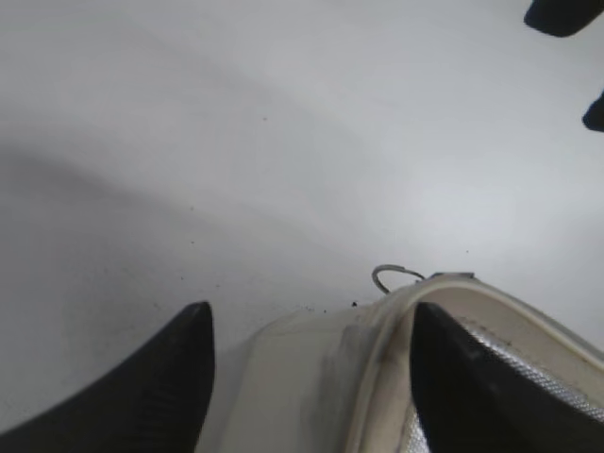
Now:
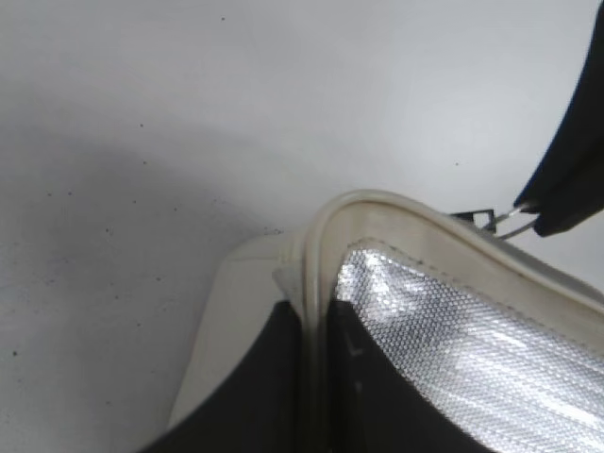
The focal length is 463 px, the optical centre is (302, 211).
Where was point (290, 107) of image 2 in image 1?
[320, 195]
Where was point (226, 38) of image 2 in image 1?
[266, 135]
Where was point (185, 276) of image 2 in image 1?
[224, 350]
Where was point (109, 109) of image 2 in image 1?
[163, 194]
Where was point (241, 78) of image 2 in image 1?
[278, 170]
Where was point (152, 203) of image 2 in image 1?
[197, 279]
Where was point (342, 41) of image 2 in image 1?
[364, 141]
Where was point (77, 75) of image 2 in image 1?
[138, 164]
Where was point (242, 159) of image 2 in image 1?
[278, 240]
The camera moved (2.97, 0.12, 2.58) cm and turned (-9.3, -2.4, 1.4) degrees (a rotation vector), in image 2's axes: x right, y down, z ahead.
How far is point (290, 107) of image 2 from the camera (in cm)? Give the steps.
In image 1: (320, 195)
Lens distortion: small
Without the rotation = (320, 195) rotated by (9.3, 2.4, -1.4) degrees = (339, 118)
Shift in x = 339 - 290 = 49 px
Pixels from centre = 339 - 302 = 37 px
Depth = (focal length * move right - pixels from centre * move ahead) / shift = (463 * 2.97 - 37 * 2.58) / 49 = (1375.11 - 95.46) / 49 = 1279.65 / 49 = 26.1 cm
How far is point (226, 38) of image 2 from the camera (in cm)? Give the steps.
In image 1: (266, 135)
Lens distortion: small
Without the rotation = (266, 135) rotated by (9.3, 2.4, -1.4) degrees = (282, 56)
Shift in x = 282 - 226 = 56 px
Pixels from centre = 282 - 302 = -20 px
Depth = (focal length * move right - pixels from centre * move ahead) / shift = (463 * 2.97 - (-20) * 2.58) / 56 = (1375.11 - (-51.6)) / 56 = 1426.71 / 56 = 25.5 cm
